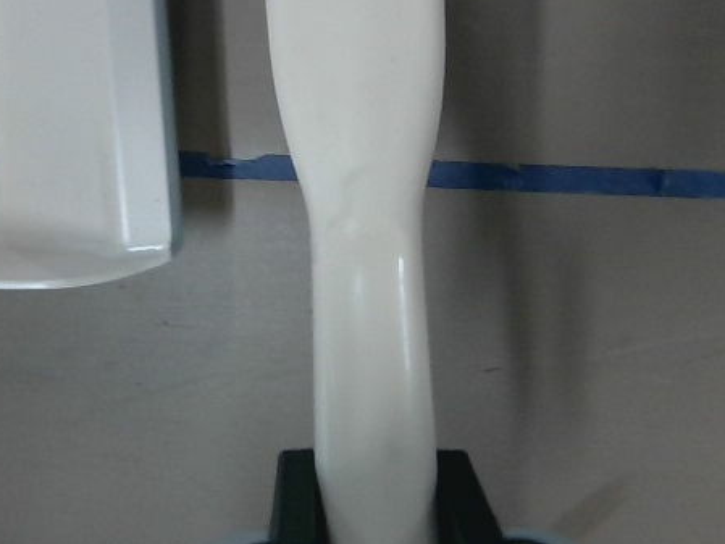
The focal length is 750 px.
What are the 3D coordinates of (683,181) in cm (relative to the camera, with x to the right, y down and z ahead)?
(11.7, -3.3, 27.9)

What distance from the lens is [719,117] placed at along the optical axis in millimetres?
275

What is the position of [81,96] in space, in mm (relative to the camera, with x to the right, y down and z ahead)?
(-110, -69, 285)

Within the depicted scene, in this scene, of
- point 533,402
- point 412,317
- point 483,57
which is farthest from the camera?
point 533,402

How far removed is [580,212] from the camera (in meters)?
0.283

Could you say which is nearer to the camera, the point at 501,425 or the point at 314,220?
the point at 314,220

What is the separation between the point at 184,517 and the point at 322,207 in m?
0.211

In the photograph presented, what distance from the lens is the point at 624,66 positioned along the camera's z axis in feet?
0.898

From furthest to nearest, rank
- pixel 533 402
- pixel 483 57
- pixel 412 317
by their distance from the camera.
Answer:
pixel 533 402 → pixel 483 57 → pixel 412 317

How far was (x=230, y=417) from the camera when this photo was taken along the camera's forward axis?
0.305m

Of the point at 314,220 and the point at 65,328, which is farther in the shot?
the point at 65,328

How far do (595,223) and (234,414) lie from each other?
15.8 centimetres

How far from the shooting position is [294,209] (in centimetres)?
28.9

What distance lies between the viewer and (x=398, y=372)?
14.2 cm

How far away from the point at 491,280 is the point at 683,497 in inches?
4.37

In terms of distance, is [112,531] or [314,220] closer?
[314,220]

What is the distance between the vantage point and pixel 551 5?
271 millimetres

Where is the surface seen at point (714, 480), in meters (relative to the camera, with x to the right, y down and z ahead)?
(0.133, 0.078, 0.297)

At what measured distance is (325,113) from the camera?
14.7 cm

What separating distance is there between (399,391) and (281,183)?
0.160 m

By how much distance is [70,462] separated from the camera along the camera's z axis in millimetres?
312

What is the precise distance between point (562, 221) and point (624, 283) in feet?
0.106

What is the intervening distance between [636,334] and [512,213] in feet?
0.213
